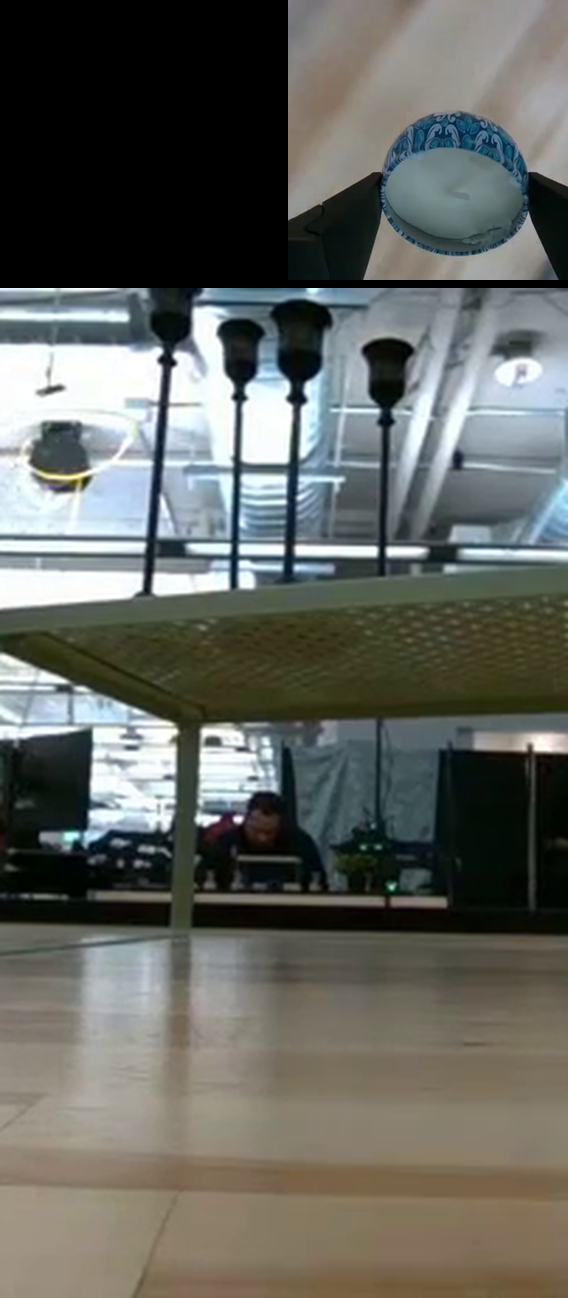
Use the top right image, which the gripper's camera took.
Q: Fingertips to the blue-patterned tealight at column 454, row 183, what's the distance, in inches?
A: 0.5 inches
